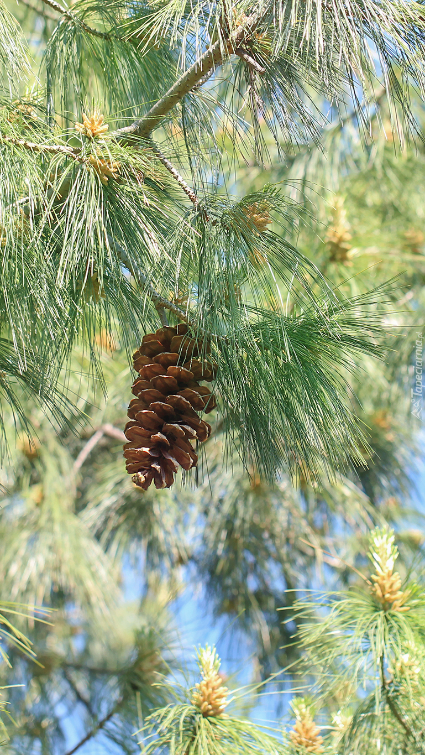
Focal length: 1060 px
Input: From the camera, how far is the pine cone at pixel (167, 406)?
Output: 88 cm.
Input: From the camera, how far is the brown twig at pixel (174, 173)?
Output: 93 cm.
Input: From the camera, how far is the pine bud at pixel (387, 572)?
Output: 113 cm.
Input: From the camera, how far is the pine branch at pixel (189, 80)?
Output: 91 cm.
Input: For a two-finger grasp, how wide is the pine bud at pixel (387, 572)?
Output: 3 cm.
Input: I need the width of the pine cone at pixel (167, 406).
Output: 7 cm.
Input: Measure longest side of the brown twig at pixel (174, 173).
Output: 7 cm.
